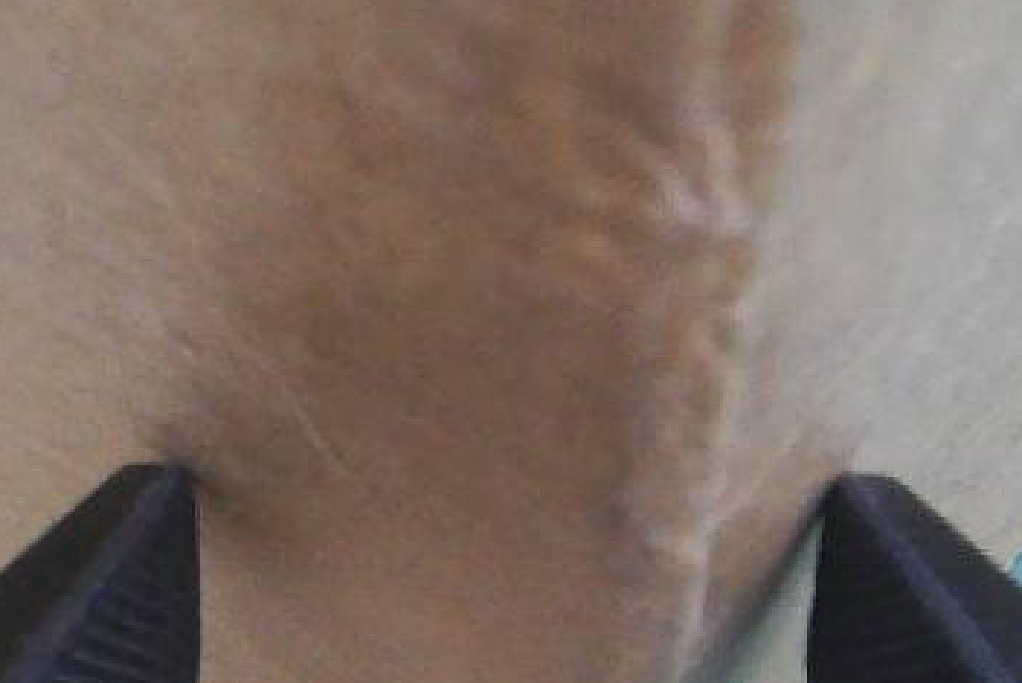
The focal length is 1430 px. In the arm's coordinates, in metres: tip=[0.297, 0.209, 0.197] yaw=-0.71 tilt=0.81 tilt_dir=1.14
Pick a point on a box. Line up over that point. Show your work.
Box: at (288, 289)
Spot straight below the gripper: (506, 571)
Error right in the picture ≈ -0.005 m
Error up in the picture ≈ 0.012 m
Picture right, in the arm's axes = (cos(yaw), sin(yaw)) = (cos(-0.71), sin(-0.71)) = (0.758, -0.652)
Picture up, in the arm's axes = (-sin(yaw), cos(yaw)) = (0.652, 0.758)
Move = error right × picture right + error up × picture up = -0.005 × (0.758, -0.652) + 0.012 × (0.652, 0.758) = (0.004, 0.012) m
New position = tip + move = (0.297, 0.209) + (0.004, 0.012) = (0.301, 0.221) m
Length of the move = √(0.004² + 0.012²) = 0.013 m
Lined up already (within 0.02 m)? 0.013 < 0.02, so yes
